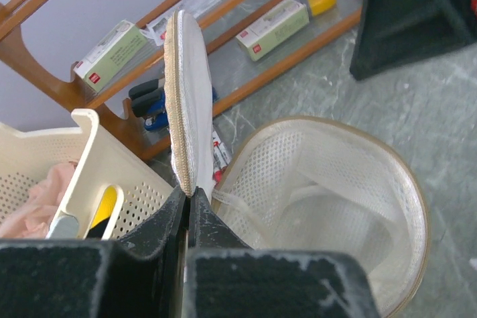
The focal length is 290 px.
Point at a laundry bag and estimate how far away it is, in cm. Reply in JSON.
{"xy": [307, 204], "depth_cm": 35.0}
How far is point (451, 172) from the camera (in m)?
0.293
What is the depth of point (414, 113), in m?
0.342
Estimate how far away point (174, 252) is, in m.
0.069
